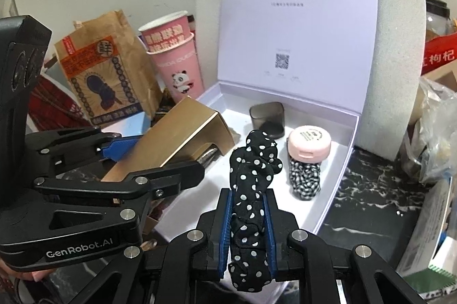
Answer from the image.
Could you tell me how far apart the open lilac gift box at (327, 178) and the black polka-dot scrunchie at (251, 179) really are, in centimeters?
15.7 cm
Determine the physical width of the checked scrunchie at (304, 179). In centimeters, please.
3.4 cm
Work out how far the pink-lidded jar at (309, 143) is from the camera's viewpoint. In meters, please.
0.216 m
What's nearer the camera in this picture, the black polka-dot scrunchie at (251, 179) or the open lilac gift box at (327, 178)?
The black polka-dot scrunchie
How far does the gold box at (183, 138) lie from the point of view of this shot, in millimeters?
132 mm
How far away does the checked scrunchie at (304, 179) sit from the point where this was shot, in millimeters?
217 mm
